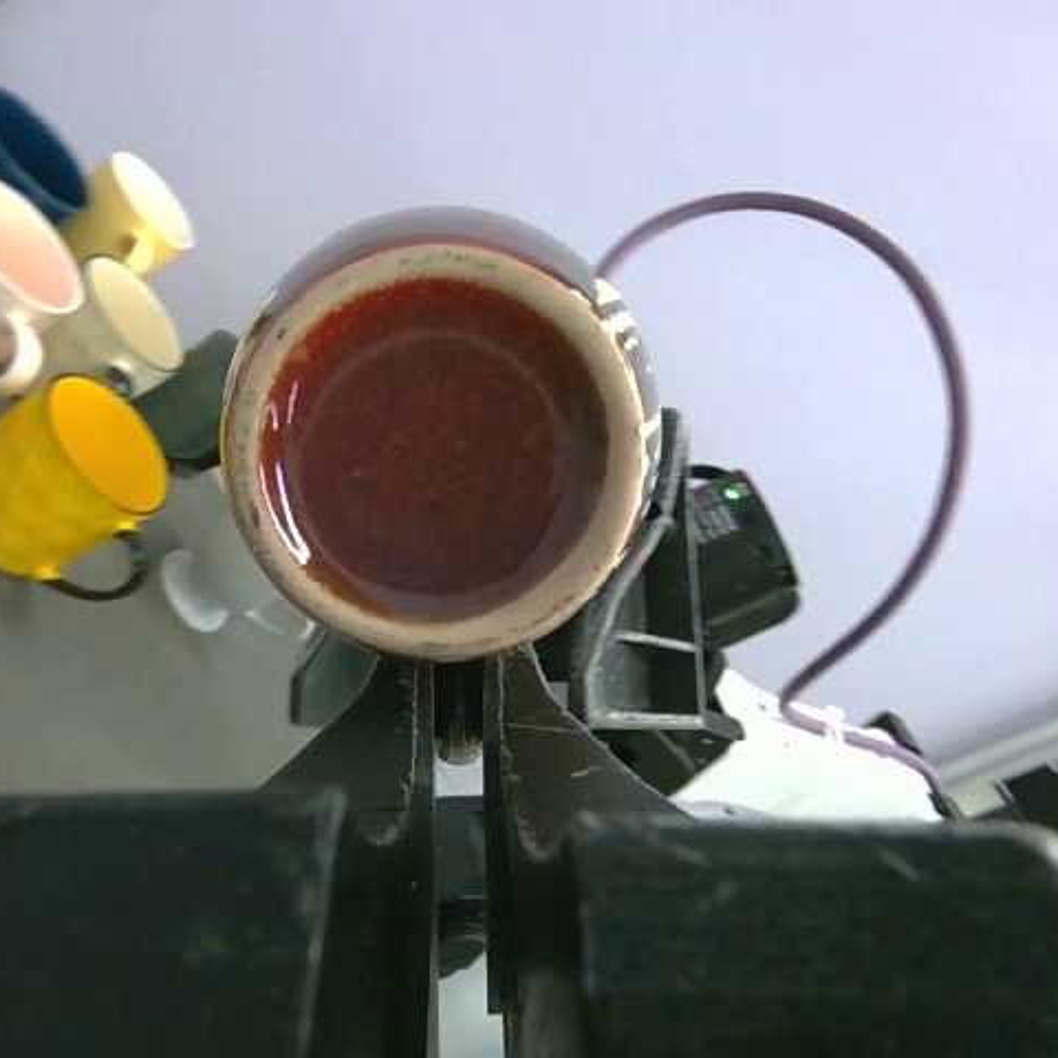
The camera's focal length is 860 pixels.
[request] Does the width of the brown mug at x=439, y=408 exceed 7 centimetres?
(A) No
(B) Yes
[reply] (A) No
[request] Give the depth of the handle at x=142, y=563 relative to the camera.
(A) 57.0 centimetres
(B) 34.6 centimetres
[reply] (A) 57.0 centimetres
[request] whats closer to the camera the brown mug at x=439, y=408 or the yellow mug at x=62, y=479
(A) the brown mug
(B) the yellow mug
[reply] (A) the brown mug
